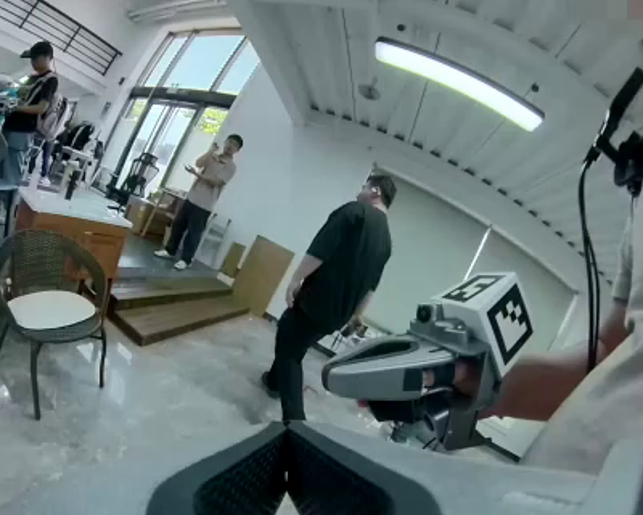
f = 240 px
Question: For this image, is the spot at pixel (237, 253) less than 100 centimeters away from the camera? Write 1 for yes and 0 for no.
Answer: 0

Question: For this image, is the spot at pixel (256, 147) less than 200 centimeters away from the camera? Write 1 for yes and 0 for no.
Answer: 0

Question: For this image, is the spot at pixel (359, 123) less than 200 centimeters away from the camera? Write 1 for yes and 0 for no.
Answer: 0

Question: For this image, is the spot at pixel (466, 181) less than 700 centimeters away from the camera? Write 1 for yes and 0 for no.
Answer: 1

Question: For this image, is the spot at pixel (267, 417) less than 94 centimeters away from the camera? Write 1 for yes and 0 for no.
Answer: 0

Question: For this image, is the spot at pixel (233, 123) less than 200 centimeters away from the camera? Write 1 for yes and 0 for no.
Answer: 0

